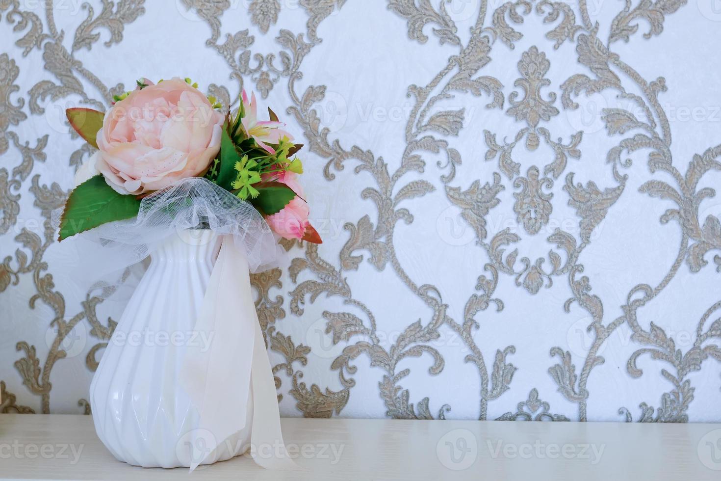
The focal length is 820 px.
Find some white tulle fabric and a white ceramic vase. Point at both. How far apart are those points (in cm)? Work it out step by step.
White tulle fabric: pixel (161, 225), depth ≈ 69.6 cm
White ceramic vase: pixel (157, 364), depth ≈ 68.3 cm
Difference across the image ≈ 11.6 cm
Depth difference = 69.6 - 68.3 = 1.3 cm
Total distance = √(difference across the image² + depth difference²) = √(11.6² + 1.3²) = 11.7 cm
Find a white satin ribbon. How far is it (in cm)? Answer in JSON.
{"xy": [233, 365], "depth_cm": 69.2}
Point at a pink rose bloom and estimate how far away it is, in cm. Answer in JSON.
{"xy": [157, 138], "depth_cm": 67.1}
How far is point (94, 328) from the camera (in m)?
0.878
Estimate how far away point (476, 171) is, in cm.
86.3
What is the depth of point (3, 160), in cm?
89.0
